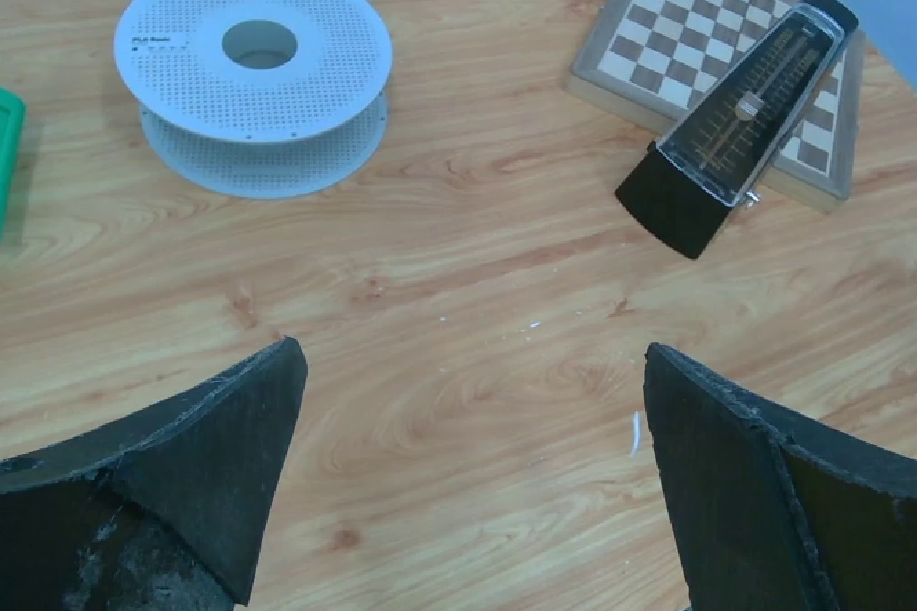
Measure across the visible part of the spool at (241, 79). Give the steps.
Real size: about 18.2 cm
Edges: (123, 79), (386, 79)
Size in the image = 386 - 123 = 263 px
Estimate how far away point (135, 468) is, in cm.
7.6
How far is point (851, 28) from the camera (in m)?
0.370
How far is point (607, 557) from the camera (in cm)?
37.8
